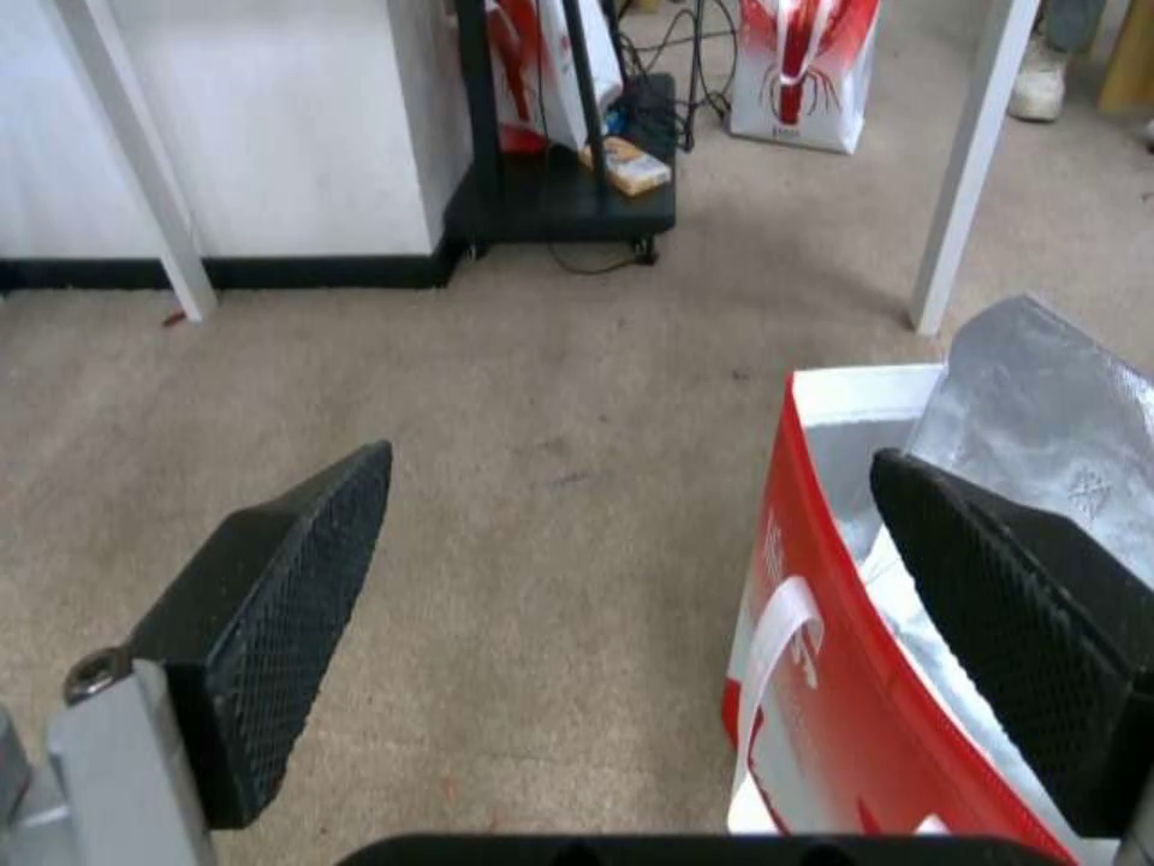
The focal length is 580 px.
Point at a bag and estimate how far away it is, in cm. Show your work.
Location: (803, 70)
Edges: (736, 63), (869, 77)
Span in the image = sqrt((869 - 736)**2 + (77 - 63)**2) = 134 px
Physical span ~ 29.2 cm
Depth = focal length * physical span / span in the image = 580 * 29.2 / 134 = 126.4 cm
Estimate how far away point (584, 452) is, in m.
0.750
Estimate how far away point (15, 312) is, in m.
1.079
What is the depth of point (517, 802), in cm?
47.7
